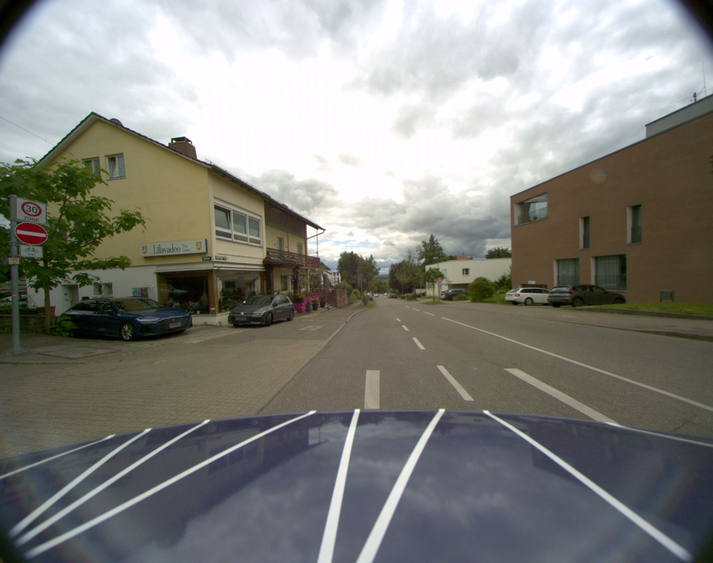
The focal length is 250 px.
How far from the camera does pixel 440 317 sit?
1463cm

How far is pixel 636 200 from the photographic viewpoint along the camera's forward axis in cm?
1658

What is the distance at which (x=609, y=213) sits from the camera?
1816 cm

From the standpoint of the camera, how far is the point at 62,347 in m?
7.59

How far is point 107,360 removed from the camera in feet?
20.6

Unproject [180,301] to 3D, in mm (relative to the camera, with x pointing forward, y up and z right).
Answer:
(15103, -1043, -10691)

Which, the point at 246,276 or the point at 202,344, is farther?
the point at 246,276

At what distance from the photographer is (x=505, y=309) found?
1831 cm

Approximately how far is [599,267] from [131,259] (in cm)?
3062

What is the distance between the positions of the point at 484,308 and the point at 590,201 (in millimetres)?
11592

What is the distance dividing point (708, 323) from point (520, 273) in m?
18.6

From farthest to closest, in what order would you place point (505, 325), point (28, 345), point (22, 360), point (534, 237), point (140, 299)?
point (534, 237) → point (140, 299) → point (505, 325) → point (28, 345) → point (22, 360)

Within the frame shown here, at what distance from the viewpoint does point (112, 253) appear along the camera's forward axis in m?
12.1

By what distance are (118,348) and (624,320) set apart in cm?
1894

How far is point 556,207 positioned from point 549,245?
331 cm

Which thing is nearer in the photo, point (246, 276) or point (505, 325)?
point (505, 325)

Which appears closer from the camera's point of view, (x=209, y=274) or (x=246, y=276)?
(x=209, y=274)

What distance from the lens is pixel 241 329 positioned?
11.3 metres

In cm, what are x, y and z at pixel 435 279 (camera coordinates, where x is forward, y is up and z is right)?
(2965, 61, 921)

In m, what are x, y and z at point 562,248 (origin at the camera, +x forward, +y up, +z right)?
(21.79, 3.13, 17.82)

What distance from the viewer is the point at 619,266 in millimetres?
18108

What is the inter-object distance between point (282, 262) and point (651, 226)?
23.7 metres

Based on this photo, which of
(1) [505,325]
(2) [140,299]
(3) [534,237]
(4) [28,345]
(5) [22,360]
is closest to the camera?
(5) [22,360]
